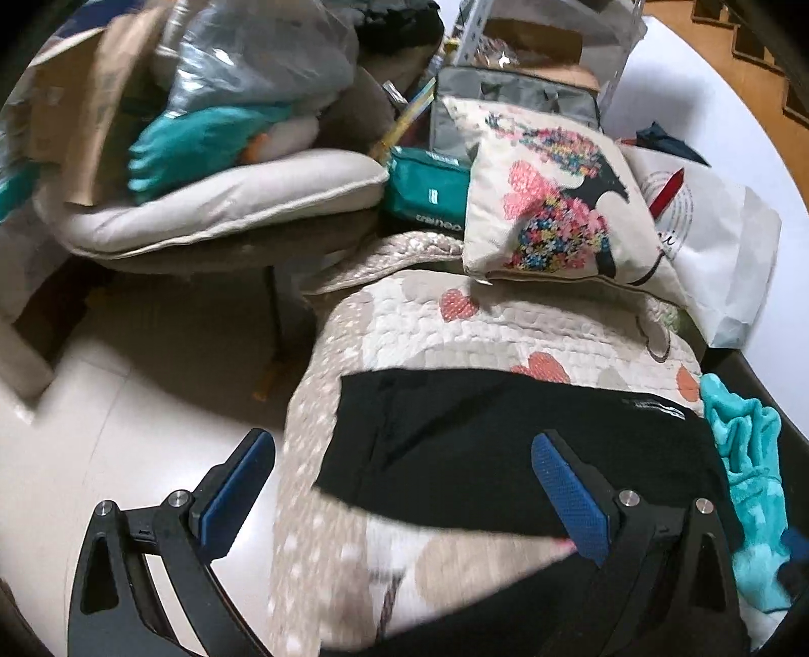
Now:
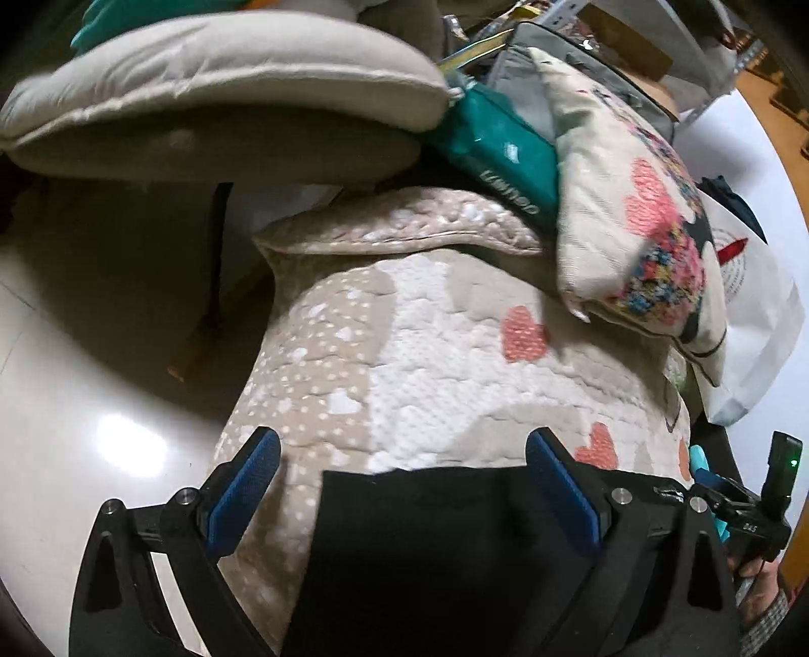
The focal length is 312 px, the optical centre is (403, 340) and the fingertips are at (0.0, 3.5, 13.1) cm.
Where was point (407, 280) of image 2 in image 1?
[379, 292]
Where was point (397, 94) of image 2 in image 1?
[347, 197]
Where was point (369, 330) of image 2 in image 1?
[360, 320]
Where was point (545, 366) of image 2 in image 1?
[478, 320]
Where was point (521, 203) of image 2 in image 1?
[448, 226]
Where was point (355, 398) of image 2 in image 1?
[356, 349]
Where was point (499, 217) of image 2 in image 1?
[435, 241]
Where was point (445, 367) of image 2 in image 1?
[402, 328]
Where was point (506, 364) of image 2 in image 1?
[445, 322]
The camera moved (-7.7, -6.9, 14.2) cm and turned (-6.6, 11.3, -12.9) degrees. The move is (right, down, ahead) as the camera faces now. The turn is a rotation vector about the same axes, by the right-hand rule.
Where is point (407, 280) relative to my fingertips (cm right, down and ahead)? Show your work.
In image 1: (379, 292)
Lens distortion: small
Without the rotation = (379, 292) rotated by (6.6, -11.3, 12.9) degrees = (331, 241)
Shift in x = 331 - 407 = -76 px
Pixels from centre = 331 - 403 = -72 px
Depth = (focal length * move right - pixels from centre * move ahead) / shift = (312 * (-7.7) - (-72) * 14.2) / (-76) = (-2402.4 - (-1022.4)) / (-76) = -1380 / (-76) = 18.2 cm
Right of the camera = (x - centre x) * depth / focal length = (407 - 403) * 18.2 / 312 = 0.2 cm
Down from the camera = (y - centre y) * depth / focal length = (280 - 340) * 18.2 / 312 = -3.5 cm
Offset = (right, down, depth) - fingertips = (0.2, -3.5, 18.2) - (0.0, 3.5, 13.1) = (0.2, -7.0, 5.1) cm
Is that point where the fingertips would close? no
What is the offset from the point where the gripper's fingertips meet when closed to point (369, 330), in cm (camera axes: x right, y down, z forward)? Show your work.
In image 1: (360, 320)
Lens distortion: small
Without the rotation = (360, 320) rotated by (6.6, -11.3, 12.9) degrees = (304, 265)
Shift in x = 304 - 369 = -65 px
Pixels from centre = 304 - 403 = -99 px
Depth = (focal length * move right - pixels from centre * move ahead) / shift = (312 * (-7.7) - (-99) * 14.2) / (-65) = (-2402.4 - (-1405.8)) / (-65) = -996.6 / (-65) = 15.3 cm
Right of the camera = (x - centre x) * depth / focal length = (369 - 403) * 15.3 / 312 = -1.7 cm
Down from the camera = (y - centre y) * depth / focal length = (330 - 340) * 15.3 / 312 = -0.5 cm
Offset = (right, down, depth) - fingertips = (-1.7, -0.5, 15.3) - (0.0, 3.5, 13.1) = (-1.7, -4.0, 2.2) cm
Is that point where the fingertips would close? no
